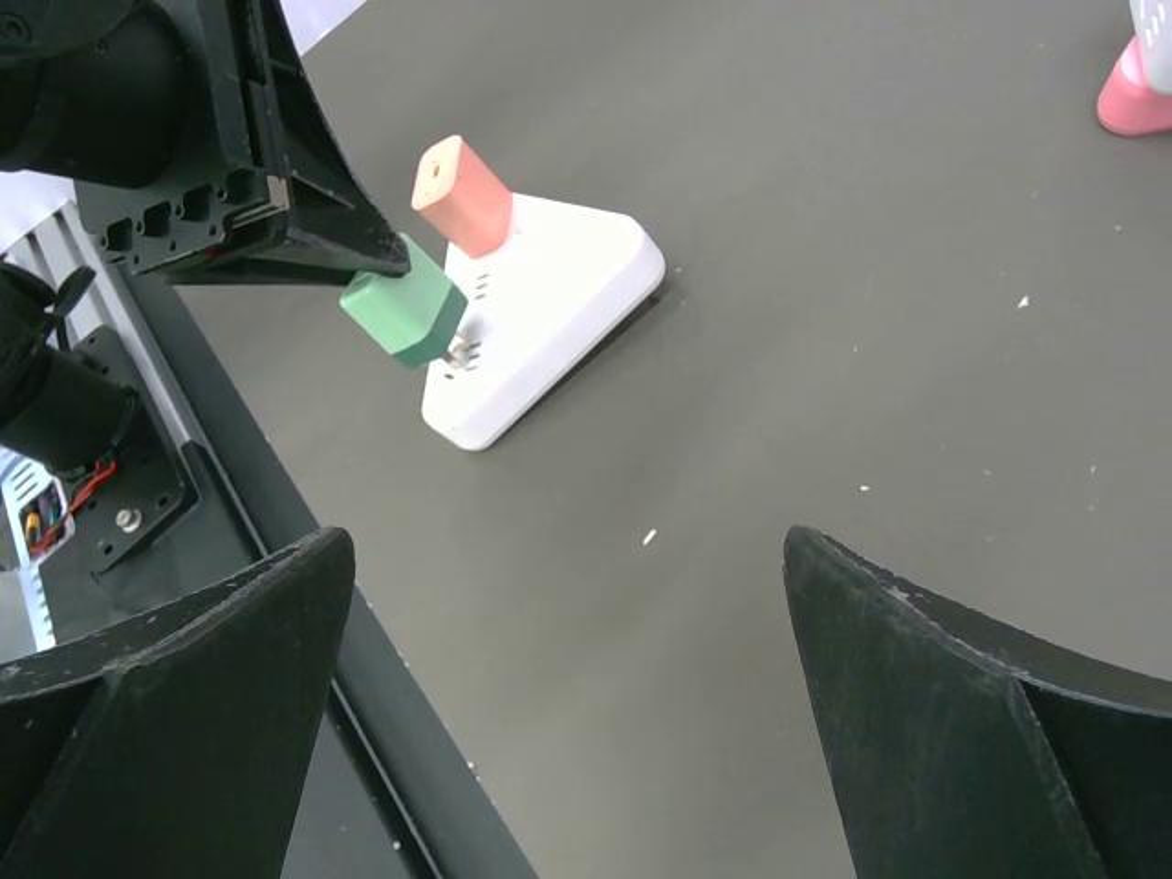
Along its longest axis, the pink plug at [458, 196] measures 2 inches.
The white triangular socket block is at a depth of 13 inches.
